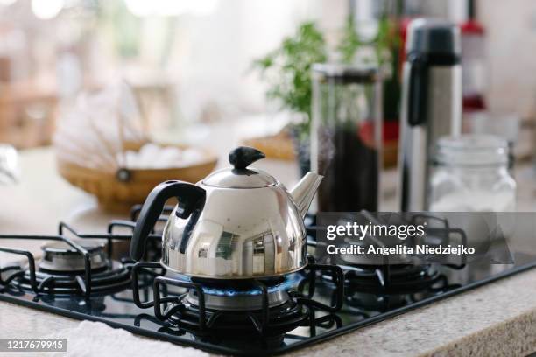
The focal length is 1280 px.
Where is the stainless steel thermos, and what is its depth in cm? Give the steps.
Position in the image: (426, 104)
Opposite edges: (412, 211), (439, 20)
Size in pixels = √((439 - 412)² + (211 - 20)²) = 193 px
Physical size ≈ 31.0 cm
Depth = focal length × physical size / size in pixels = 1280 × 31.0 / 193 = 205.6 cm
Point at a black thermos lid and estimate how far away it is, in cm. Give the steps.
Position in the image: (433, 38)
Opposite edges: (408, 34), (461, 44)
Size in pixels = √((461 - 408)² + (44 - 34)²) = 54 px
Physical size ≈ 8.5 cm
Depth = focal length × physical size / size in pixels = 1280 × 8.5 / 54 = 201.5 cm
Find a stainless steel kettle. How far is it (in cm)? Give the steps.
Position in the image: (230, 222)
Opposite edges: (134, 233), (306, 212)
Size in pixels = √((306 - 134)² + (233 - 212)²) = 173 px
Physical size ≈ 20.9 cm
Depth = focal length × physical size / size in pixels = 1280 × 20.9 / 173 = 154.6 cm
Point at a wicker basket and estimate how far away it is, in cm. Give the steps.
Position in the image: (130, 180)
Opposite edges: (69, 182), (215, 166)
Size in pixels = √((215 - 69)² + (182 - 166)²) = 147 px
Physical size ≈ 24.4 cm
Depth = focal length × physical size / size in pixels = 1280 × 24.4 / 147 = 212.5 cm
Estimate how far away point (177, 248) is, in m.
1.556
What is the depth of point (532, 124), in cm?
264.4
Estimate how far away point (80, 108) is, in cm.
218.3
